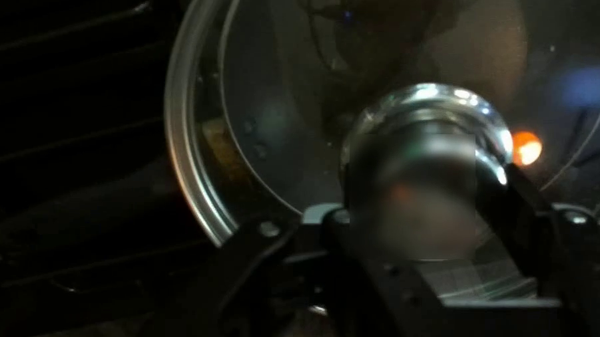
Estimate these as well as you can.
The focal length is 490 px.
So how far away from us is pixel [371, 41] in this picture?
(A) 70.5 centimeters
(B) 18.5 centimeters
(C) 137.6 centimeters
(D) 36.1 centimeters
(B)
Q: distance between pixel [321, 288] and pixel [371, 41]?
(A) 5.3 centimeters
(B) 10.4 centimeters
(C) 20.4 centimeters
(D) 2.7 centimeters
(B)
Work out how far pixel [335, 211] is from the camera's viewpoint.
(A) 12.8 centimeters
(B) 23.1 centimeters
(A)
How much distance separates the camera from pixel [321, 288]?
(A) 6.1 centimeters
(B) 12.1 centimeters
(B)
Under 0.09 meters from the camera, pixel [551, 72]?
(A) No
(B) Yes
(A)
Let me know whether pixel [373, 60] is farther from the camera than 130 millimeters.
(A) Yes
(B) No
(A)
